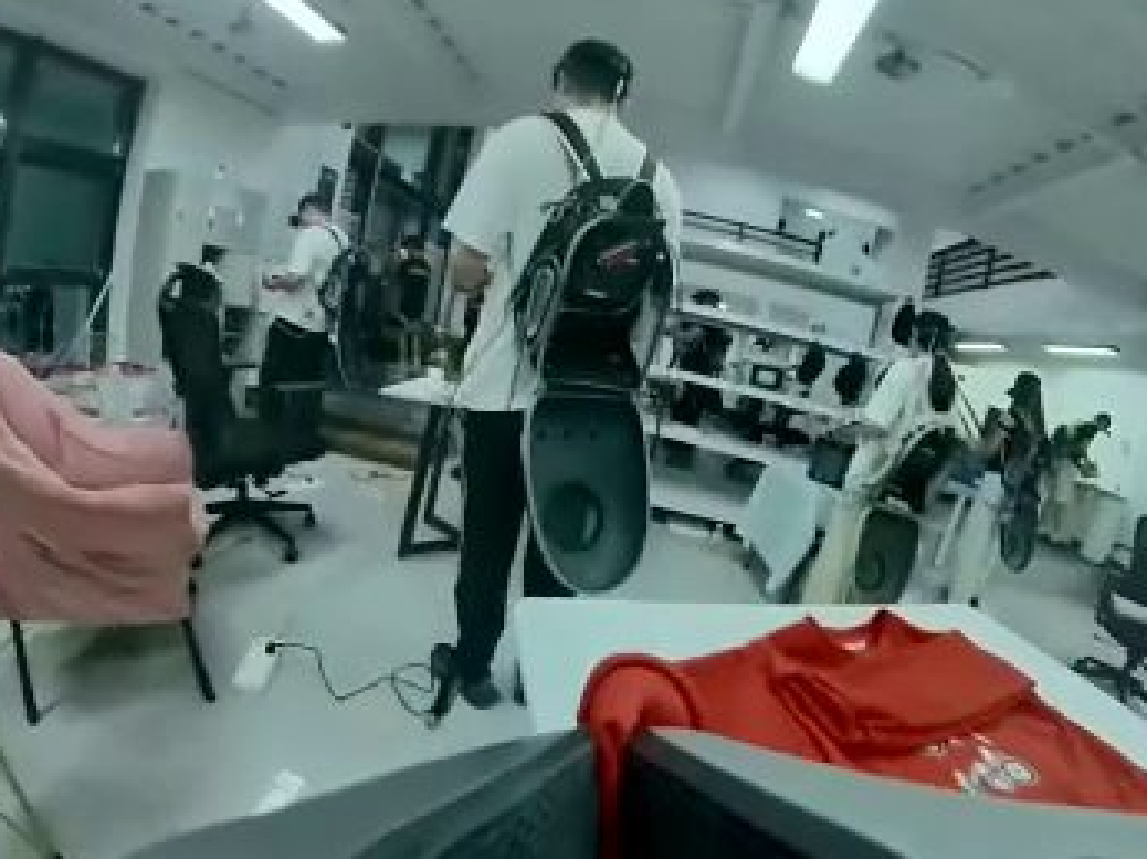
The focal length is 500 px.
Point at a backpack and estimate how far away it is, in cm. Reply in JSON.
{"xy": [595, 286], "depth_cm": 99.5}
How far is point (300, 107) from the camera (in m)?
3.368
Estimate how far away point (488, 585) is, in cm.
129.3
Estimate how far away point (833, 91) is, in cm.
236.3
